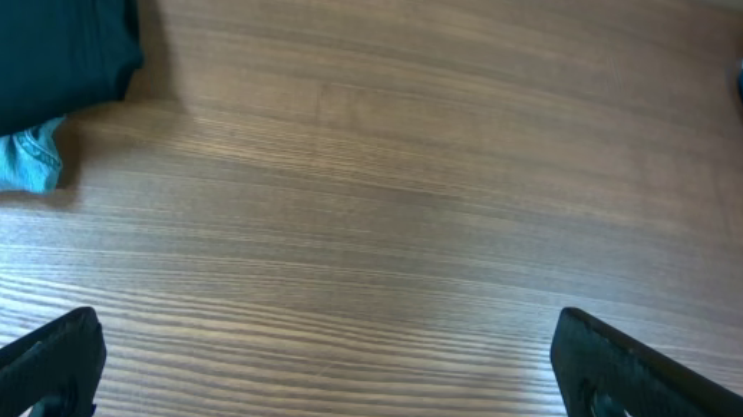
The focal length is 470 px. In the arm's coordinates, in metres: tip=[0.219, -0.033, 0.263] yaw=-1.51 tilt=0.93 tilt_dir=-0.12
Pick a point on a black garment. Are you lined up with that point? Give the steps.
Black garment: pixel (7, 36)
Spot straight below the gripper: (242, 374)
Offset right in the picture ≈ -0.186 m
Offset up in the picture ≈ 0.210 m
Picture right, in the arm's axes = (cos(yaw), sin(yaw)) = (cos(-1.51), sin(-1.51)) = (0.061, -0.998)
Picture up, in the arm's axes = (-sin(yaw), cos(yaw)) = (0.998, 0.061)
Move = offset right × picture right + offset up × picture up = -0.186 × (0.061, -0.998) + 0.210 × (0.998, 0.061) = (0.198, 0.198) m
Goal = tip + move = (0.219, -0.033) + (0.198, 0.198) = (0.417, 0.165) m
Length of the move = √(0.198² + 0.198²) = 0.280 m
Lined up (within 0.02 m)? 0.280 ≥ 0.02, so no
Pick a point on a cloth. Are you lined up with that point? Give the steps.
Cloth: pixel (10, 164)
Spot straight below the gripper: (242, 374)
Offset right in the picture ≈ -0.174 m
Offset up in the picture ≈ 0.131 m
Picture right, in the arm's axes = (cos(yaw), sin(yaw)) = (cos(-1.51), sin(-1.51)) = (0.061, -0.998)
Picture up, in the arm's axes = (-sin(yaw), cos(yaw)) = (0.998, 0.061)
Move = offset right × picture right + offset up × picture up = -0.174 × (0.061, -0.998) + 0.131 × (0.998, 0.061) = (0.120, 0.182) m
Goal = tip + move = (0.219, -0.033) + (0.120, 0.182) = (0.339, 0.149) m
Length of the move = √(0.120² + 0.182²) = 0.218 m
Lined up (within 0.02 m)? 0.218 ≥ 0.02, so no
